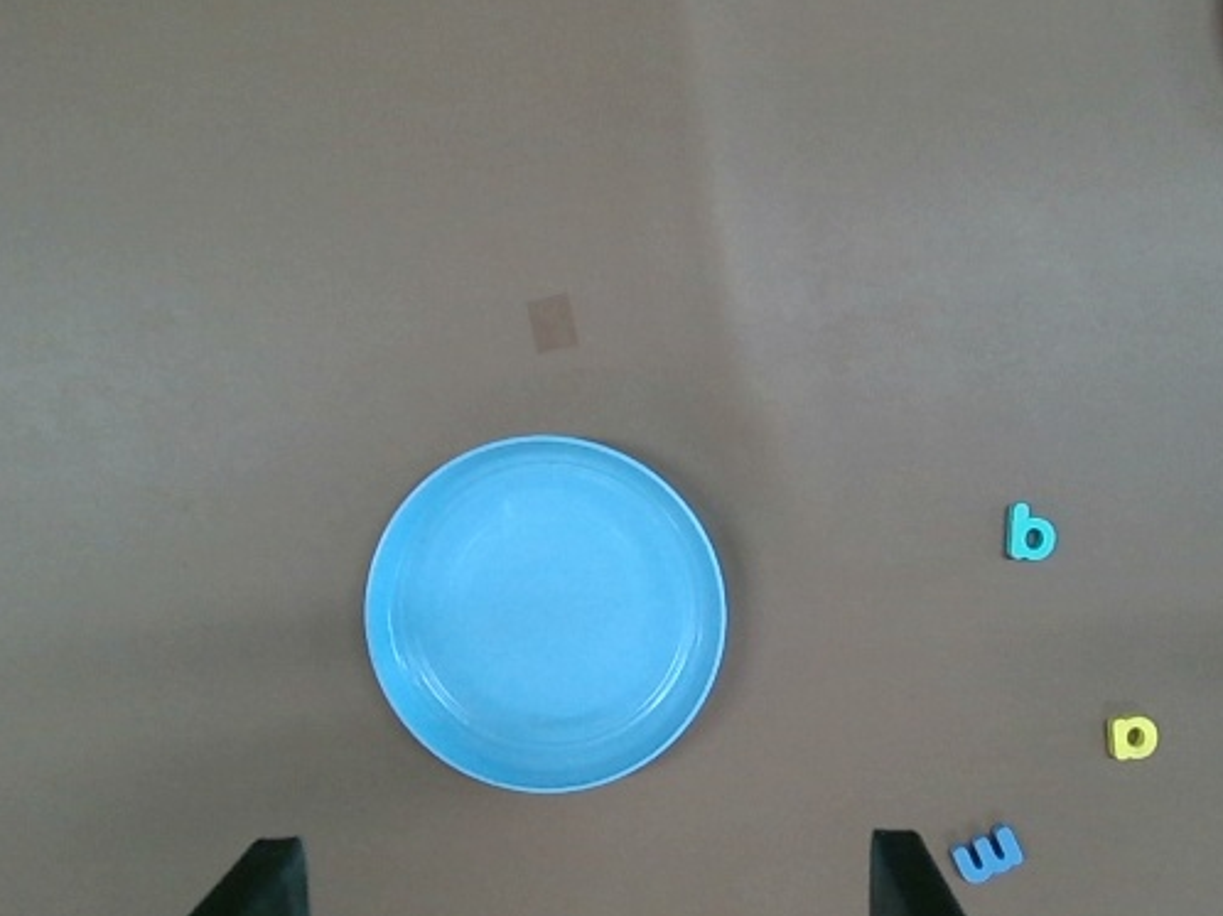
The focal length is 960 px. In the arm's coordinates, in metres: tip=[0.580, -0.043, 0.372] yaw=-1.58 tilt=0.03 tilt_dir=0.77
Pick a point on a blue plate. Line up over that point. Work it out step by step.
Blue plate: pixel (543, 610)
Spot straight below the gripper: (648, 556)
Offset right in the picture ≈ -0.060 m
Offset up in the picture ≈ -0.030 m
Picture right, in the arm's axes = (cos(yaw), sin(yaw)) = (cos(-1.58), sin(-1.58)) = (-0.009, -1.000)
Picture up, in the arm's axes = (-sin(yaw), cos(yaw)) = (1.000, -0.009)
Move = offset right × picture right + offset up × picture up = -0.060 × (-0.009, -1.000) + (-0.030) × (1.000, -0.009) = (-0.029, 0.060) m
Target = tip + move = (0.580, -0.043) + (-0.029, 0.060) = (0.551, 0.017) m
Length of the move = √((-0.029)² + 0.060²) = 0.067 m
Lined up already (within 0.02 m)? 0.067 ≥ 0.02, so no
